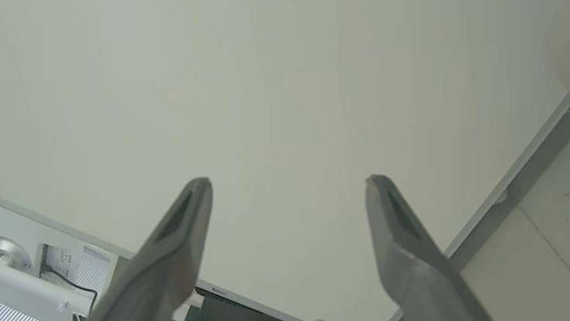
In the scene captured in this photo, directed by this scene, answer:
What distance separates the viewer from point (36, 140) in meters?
0.755

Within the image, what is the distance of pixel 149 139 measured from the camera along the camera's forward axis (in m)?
0.742

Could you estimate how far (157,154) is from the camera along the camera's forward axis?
757mm

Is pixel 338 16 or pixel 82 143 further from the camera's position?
pixel 82 143

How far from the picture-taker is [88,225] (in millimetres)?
844

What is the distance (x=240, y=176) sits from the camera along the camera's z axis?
77.0 centimetres

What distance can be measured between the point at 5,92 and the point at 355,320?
88.8cm

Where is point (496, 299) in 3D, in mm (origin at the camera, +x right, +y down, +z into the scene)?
(395, 260, 741)

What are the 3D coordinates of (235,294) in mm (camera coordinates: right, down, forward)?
(-114, 304, 908)

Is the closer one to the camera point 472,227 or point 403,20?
point 403,20

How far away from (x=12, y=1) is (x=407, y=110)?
727mm

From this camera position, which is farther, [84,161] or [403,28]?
[84,161]

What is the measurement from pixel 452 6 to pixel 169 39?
0.485 m

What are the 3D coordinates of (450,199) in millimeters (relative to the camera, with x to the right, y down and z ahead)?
(329, 77, 775)

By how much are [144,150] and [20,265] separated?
1039 millimetres

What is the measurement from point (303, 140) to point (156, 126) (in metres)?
0.282

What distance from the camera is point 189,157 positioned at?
75.7cm

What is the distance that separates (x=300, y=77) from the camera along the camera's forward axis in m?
0.676

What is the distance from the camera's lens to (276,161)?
752 mm

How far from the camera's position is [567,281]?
0.612 m

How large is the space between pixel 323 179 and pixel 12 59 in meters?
0.626
